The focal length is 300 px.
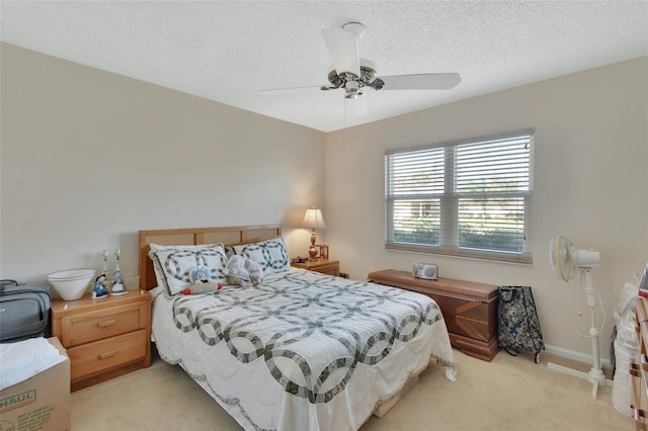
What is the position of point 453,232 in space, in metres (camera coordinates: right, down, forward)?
(1.45, 0.19, 3.34)

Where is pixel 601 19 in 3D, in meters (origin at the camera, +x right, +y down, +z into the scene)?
(1.71, -1.21, 1.84)

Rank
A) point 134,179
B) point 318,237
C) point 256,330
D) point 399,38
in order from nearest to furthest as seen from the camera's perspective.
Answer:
point 256,330 < point 399,38 < point 134,179 < point 318,237

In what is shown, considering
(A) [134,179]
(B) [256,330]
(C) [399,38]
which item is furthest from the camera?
(A) [134,179]

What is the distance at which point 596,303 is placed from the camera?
8.14ft

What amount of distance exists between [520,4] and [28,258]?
377cm

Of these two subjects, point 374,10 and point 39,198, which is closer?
point 374,10

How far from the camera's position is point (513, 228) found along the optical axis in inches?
115

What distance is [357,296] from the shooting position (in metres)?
2.42

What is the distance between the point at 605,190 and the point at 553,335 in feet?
4.41

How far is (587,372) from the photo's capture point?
2387mm

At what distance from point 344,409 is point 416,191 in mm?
2706

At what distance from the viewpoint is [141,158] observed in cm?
282

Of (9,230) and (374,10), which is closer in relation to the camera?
(374,10)

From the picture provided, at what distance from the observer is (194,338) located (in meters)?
2.01

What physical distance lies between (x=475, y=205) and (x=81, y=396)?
3759mm

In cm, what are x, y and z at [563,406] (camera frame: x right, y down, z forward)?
(162, 129, 202)

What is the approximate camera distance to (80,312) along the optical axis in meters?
2.17

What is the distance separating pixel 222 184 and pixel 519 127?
3137mm

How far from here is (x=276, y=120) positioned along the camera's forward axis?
12.9ft

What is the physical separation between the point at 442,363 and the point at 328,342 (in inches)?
50.3

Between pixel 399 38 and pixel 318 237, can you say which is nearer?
pixel 399 38

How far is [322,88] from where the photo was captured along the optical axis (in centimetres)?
202
